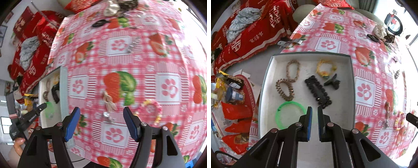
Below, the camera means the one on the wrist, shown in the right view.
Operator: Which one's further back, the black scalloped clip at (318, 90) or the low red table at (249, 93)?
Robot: The low red table
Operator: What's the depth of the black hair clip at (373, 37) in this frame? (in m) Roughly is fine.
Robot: 0.23 meters
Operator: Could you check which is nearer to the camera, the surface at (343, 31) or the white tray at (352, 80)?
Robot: The white tray at (352, 80)
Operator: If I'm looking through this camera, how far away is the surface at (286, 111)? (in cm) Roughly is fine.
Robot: 17 centimeters
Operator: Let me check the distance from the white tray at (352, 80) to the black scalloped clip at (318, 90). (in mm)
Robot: 79 millimeters
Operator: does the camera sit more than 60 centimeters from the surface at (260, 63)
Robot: Yes
